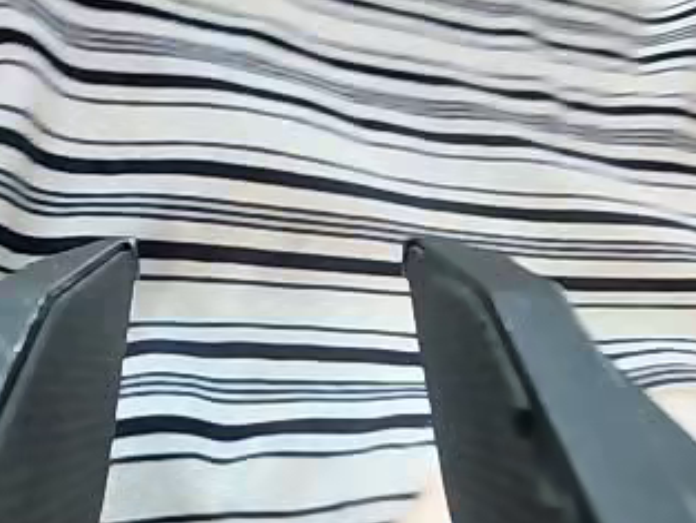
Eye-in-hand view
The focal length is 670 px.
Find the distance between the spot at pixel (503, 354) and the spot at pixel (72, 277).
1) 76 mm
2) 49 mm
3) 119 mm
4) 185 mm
2
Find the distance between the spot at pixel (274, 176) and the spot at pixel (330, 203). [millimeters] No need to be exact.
15 mm
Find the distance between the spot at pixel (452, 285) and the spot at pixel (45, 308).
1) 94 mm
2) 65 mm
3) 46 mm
3
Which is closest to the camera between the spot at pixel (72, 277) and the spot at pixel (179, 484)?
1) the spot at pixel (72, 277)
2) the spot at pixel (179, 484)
1
